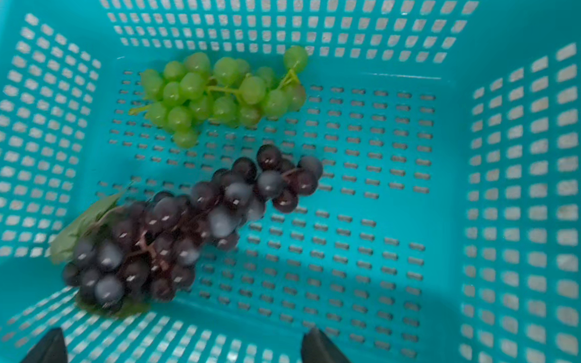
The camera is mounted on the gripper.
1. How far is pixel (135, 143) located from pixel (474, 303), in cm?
25.1 centimetres
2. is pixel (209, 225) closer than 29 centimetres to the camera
Yes
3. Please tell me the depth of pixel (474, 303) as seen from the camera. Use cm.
24.3 centimetres, roughly.
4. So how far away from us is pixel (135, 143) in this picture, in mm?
It's roughly 265 millimetres from the lens.
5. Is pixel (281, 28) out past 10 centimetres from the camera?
Yes
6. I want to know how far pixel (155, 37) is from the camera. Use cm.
24.7 centimetres from the camera.
